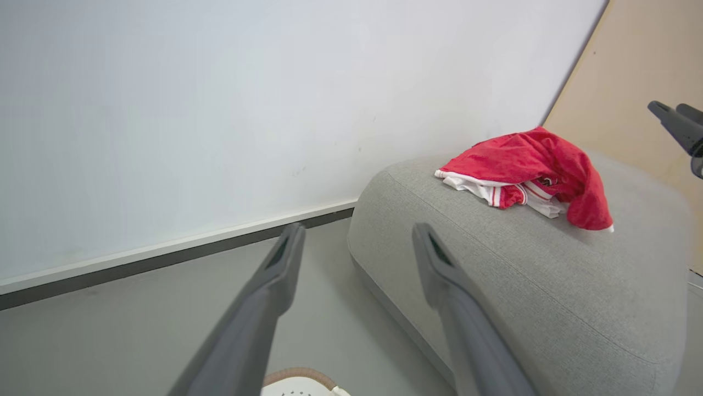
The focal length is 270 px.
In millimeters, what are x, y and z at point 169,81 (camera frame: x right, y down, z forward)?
(-318, -222, 452)

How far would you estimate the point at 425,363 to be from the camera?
571mm

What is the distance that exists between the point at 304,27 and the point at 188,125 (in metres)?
0.300

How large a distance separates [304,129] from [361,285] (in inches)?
16.81

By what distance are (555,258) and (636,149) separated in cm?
117.9

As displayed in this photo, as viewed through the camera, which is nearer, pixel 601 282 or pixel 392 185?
pixel 601 282

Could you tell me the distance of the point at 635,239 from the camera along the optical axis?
1.431 feet

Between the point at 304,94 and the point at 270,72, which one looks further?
the point at 304,94

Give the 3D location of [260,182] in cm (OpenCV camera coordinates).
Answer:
(-23.1, -6.8, 67.2)

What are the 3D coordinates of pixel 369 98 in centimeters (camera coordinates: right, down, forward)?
(4.5, -29.9, 71.7)

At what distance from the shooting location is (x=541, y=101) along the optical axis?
52.74 inches

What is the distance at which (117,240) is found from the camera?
0.543 meters

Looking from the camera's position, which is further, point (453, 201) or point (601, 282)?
point (453, 201)

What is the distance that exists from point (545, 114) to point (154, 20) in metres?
1.751

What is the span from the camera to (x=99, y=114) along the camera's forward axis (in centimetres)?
42.0

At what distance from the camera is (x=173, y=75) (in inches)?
17.75

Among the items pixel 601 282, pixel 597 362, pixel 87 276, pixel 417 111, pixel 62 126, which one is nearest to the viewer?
pixel 597 362

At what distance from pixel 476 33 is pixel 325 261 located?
2.712 feet

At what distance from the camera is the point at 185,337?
0.516 metres

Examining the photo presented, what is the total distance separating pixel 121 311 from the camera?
0.529 metres

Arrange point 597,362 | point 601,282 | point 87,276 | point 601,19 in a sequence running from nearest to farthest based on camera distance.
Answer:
point 597,362
point 601,282
point 87,276
point 601,19

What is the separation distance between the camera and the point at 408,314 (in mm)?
526

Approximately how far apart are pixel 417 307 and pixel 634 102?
1.334 m
